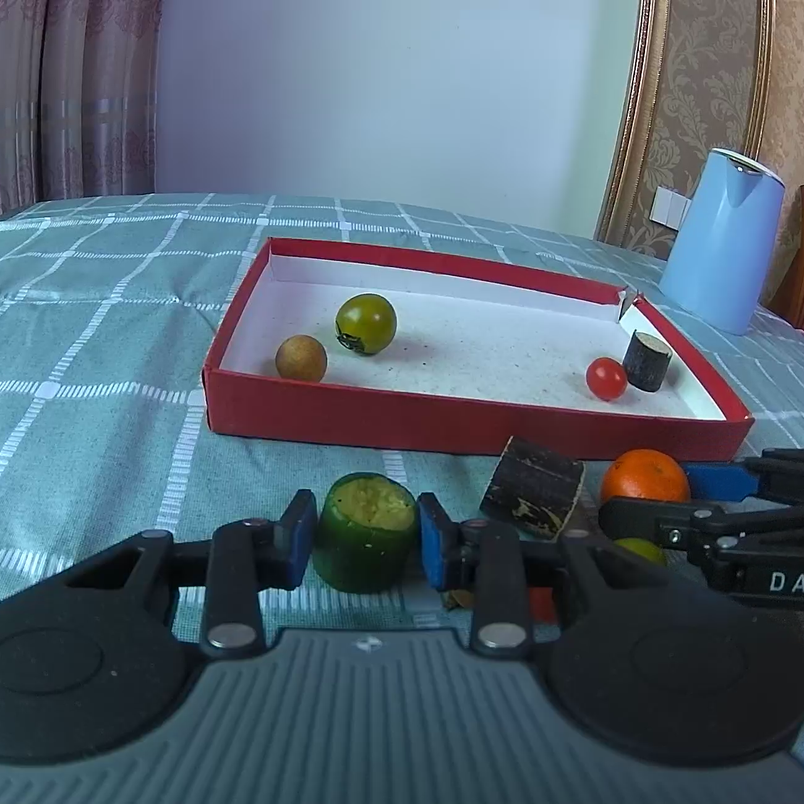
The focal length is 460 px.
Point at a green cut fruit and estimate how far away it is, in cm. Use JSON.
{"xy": [365, 540], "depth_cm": 13.2}
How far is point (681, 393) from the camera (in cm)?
29.1
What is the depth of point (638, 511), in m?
0.156
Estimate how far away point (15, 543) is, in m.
0.128
